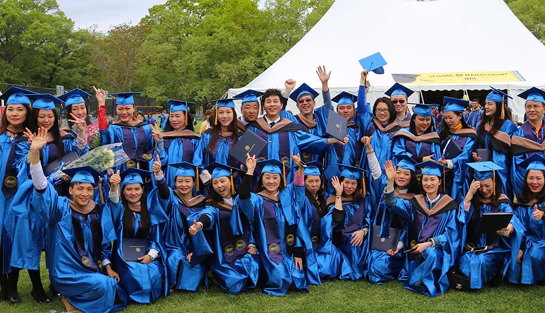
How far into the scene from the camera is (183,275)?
15.1 feet

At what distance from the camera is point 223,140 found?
542 cm

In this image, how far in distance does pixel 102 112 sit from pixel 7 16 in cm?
3331

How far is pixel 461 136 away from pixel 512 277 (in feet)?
4.81

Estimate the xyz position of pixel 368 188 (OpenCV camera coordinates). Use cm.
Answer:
(96, 32, 534)

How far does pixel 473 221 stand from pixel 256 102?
2324 millimetres

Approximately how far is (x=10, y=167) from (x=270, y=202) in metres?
2.05

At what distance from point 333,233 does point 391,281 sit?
71 centimetres

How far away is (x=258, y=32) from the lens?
3765 centimetres

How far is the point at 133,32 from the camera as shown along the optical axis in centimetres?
4148

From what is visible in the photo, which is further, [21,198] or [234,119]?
[234,119]

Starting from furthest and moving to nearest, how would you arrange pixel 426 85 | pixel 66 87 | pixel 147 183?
pixel 66 87
pixel 426 85
pixel 147 183

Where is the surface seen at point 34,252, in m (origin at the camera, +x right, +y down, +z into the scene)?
(-1.79, 0.72, 4.16)

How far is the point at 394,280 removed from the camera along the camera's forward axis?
4777 millimetres

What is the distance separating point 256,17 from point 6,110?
117ft

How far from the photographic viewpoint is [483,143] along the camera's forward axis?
522 cm

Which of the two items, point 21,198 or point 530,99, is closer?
point 21,198

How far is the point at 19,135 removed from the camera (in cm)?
425

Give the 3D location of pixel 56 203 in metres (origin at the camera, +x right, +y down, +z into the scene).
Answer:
(-1.57, 0.34, 4.01)

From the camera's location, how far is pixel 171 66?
114 feet

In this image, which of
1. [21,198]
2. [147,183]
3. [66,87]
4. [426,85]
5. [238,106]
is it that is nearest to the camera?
[21,198]

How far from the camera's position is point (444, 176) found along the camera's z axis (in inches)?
190

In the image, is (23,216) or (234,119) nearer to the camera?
(23,216)
